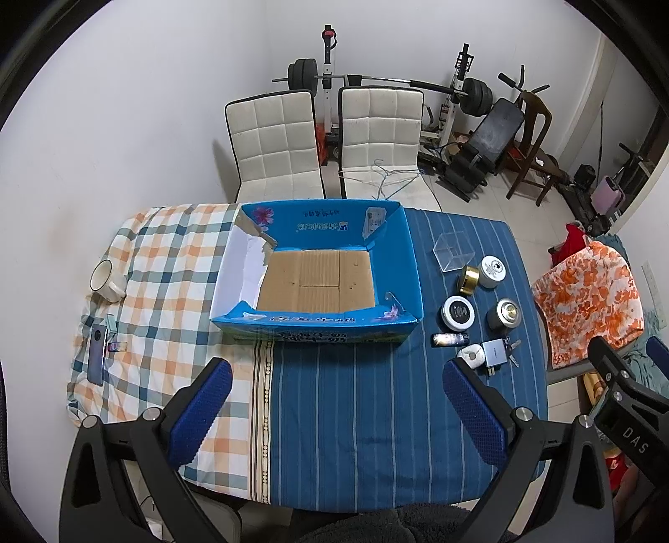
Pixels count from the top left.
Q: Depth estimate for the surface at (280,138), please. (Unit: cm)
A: Roughly 100.9 cm from the viewpoint.
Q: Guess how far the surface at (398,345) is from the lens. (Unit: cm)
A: The camera is 46.1 cm from the surface at (398,345).
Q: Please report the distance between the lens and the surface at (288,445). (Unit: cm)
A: Looks like 37.7 cm.
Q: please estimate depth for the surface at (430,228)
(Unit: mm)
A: It's roughly 595 mm from the lens.
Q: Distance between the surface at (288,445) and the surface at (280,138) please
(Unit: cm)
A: Somewhere around 114.9 cm.
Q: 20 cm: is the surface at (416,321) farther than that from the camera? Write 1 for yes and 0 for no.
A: 1
